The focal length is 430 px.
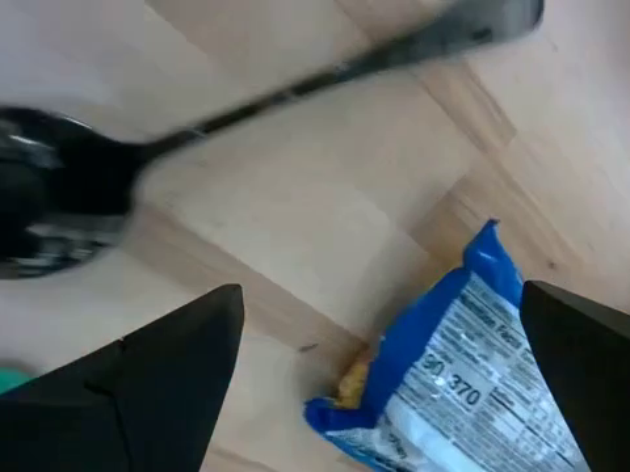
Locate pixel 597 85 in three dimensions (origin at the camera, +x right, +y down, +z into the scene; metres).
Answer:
(0.110, -0.059, 0.155)

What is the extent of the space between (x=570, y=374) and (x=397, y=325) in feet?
0.243

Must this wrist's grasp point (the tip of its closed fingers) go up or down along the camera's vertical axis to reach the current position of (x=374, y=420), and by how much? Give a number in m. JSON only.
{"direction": "down", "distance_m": 0.051}

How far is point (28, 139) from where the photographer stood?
10.9cm

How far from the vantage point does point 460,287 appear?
0.147m

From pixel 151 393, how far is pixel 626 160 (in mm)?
200

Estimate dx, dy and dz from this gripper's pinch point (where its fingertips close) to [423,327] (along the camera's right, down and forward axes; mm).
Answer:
(19, 15, 44)

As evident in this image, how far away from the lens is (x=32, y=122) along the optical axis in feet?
0.356

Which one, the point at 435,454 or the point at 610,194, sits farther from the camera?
the point at 610,194

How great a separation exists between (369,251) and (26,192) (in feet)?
0.347

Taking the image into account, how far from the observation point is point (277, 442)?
18.7 cm

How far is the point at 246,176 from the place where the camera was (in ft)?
0.458

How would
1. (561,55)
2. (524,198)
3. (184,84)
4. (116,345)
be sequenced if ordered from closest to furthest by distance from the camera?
(116,345)
(184,84)
(561,55)
(524,198)

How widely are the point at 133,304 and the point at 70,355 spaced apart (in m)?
0.028

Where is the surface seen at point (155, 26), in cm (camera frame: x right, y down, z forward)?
(-4.3, -5.7, 11.9)

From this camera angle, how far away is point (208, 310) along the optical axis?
90mm

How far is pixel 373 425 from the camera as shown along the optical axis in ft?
0.520

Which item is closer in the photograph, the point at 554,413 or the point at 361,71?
the point at 361,71

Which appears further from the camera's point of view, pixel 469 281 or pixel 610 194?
pixel 610 194

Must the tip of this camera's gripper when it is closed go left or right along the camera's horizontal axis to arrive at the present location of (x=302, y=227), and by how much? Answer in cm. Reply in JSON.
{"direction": "left", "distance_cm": 2.4}

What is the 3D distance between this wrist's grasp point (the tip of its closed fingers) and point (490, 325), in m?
0.061

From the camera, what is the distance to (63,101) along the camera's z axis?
4.76 inches

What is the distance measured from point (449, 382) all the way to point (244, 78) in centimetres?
12.4

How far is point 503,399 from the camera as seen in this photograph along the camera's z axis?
155mm

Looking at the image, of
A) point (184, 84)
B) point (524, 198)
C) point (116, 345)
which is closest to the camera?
point (116, 345)

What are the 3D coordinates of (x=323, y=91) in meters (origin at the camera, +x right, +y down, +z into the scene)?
(0.003, -0.045, 0.132)

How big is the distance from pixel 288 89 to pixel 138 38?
42mm
